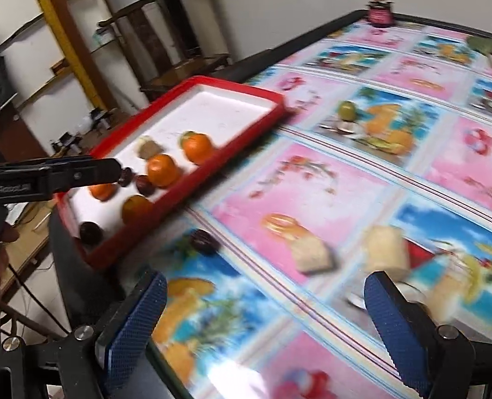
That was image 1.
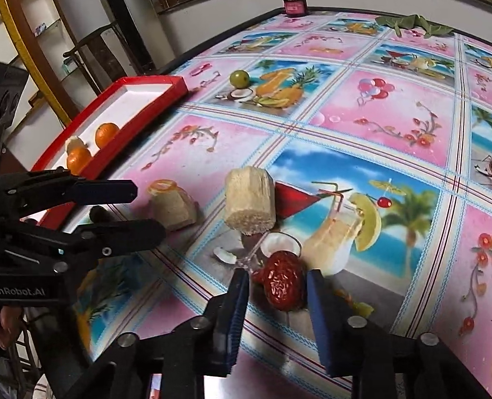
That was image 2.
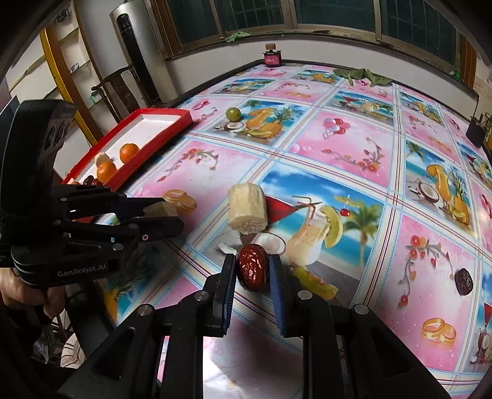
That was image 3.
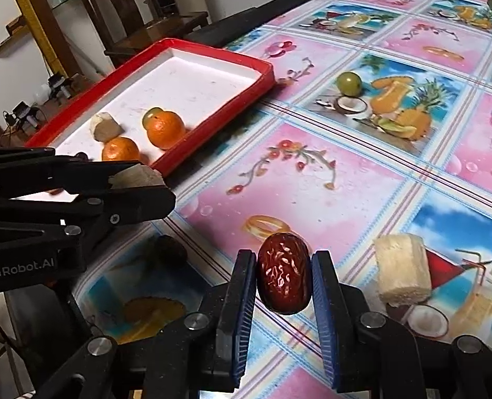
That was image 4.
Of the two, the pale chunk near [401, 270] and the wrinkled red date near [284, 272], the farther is the pale chunk.
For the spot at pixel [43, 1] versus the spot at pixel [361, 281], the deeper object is the spot at pixel [43, 1].
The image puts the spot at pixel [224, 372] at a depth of 7.1cm.
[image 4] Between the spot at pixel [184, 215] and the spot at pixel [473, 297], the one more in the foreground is the spot at pixel [473, 297].
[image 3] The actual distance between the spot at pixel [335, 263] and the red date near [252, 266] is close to 6.7cm.
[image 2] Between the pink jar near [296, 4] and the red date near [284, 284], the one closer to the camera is the red date.
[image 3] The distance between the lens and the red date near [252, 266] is 11.6cm.
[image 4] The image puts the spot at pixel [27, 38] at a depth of 146.2cm.
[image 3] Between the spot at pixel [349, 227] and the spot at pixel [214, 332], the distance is 13.5cm.
